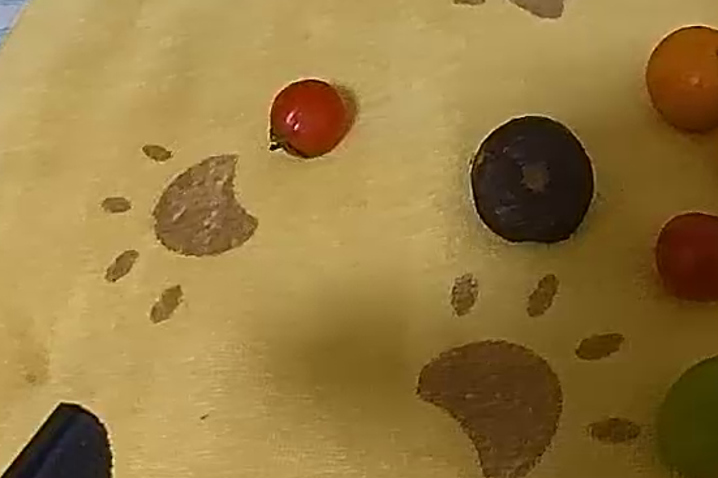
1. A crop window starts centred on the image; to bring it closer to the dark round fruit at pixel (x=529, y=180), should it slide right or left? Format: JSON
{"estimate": "right"}
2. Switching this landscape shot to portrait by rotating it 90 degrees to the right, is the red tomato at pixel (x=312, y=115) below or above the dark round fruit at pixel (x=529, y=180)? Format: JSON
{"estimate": "above"}
